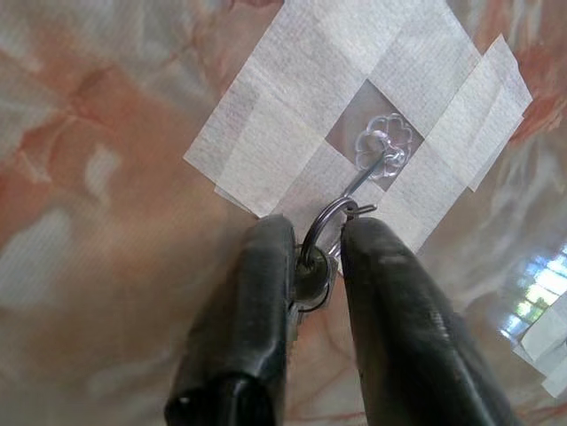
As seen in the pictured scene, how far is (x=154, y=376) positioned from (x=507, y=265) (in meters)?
0.17

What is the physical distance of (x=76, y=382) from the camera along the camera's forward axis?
0.12 m

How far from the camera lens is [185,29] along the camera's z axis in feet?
0.30

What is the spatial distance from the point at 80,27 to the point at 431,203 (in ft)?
0.43

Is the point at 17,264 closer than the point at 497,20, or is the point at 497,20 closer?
the point at 17,264

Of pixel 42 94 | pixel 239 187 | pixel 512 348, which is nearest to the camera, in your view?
pixel 42 94

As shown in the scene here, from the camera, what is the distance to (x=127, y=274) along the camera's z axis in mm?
108

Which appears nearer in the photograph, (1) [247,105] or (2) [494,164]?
(1) [247,105]

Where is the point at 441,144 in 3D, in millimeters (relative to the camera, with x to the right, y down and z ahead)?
(60, -26, 134)

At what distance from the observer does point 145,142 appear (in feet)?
0.32

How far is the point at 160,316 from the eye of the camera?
0.12 meters

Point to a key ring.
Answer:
(320, 235)

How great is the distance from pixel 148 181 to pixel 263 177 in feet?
0.12

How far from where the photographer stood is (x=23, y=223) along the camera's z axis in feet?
0.30

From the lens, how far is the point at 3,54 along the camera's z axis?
0.08 meters

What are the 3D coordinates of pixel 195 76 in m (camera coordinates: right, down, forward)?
(-0.024, -0.038, 0.097)

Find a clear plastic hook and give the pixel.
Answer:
(381,151)

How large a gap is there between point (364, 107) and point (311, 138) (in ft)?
0.07

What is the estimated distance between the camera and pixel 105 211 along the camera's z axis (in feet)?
0.33
